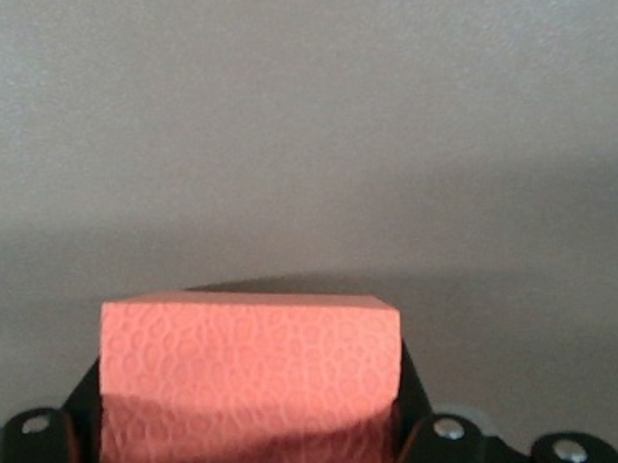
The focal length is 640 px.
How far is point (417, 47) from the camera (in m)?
0.187
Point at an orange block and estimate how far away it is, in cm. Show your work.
Position in the image: (248, 404)
Edges: (104, 412), (390, 412)
Span in pixels = 390 - 104 = 286 px
Actual span ~ 5.6 cm
Distance = focal length * actual span / span in pixels = 640 * 5.6 / 286 = 12.5 cm
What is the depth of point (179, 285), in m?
0.189
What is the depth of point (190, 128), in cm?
18.8
